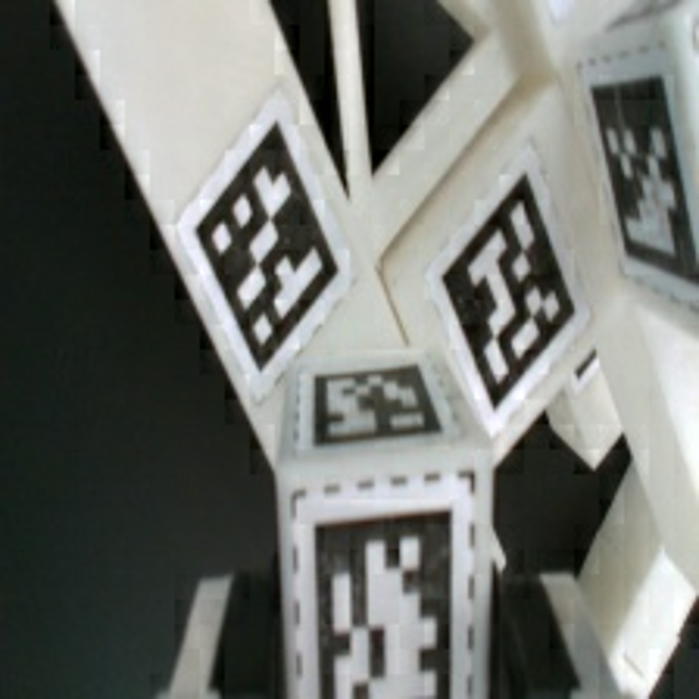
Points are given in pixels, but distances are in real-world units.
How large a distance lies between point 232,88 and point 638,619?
0.181 meters

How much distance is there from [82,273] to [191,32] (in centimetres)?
10.0

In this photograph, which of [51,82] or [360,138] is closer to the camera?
[360,138]

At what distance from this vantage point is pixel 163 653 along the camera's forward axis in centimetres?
21.5

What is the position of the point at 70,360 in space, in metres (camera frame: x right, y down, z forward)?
(-0.113, 0.004, 0.196)

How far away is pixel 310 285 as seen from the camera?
131 millimetres

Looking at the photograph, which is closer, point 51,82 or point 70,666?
point 51,82

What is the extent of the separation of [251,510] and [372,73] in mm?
112

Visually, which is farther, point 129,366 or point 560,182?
point 129,366

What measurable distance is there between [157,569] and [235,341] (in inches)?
4.29

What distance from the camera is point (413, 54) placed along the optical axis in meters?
0.187

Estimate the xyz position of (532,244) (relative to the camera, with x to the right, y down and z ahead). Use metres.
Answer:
(0.050, -0.016, 0.138)

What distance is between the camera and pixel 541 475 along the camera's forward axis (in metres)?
0.212

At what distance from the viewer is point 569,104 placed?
0.134 m

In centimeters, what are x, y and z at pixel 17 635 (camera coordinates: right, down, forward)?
(-14.5, 7.0, 21.1)

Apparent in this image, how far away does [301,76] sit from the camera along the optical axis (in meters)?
0.185

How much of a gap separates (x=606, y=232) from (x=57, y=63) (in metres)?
0.189

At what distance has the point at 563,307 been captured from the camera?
5.53 inches

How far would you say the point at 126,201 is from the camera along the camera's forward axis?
18.9cm

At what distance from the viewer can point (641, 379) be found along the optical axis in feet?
0.463

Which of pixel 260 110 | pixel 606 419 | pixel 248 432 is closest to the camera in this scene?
pixel 260 110

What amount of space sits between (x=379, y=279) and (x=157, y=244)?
0.335 ft

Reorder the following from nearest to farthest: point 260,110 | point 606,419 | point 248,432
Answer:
1. point 260,110
2. point 606,419
3. point 248,432
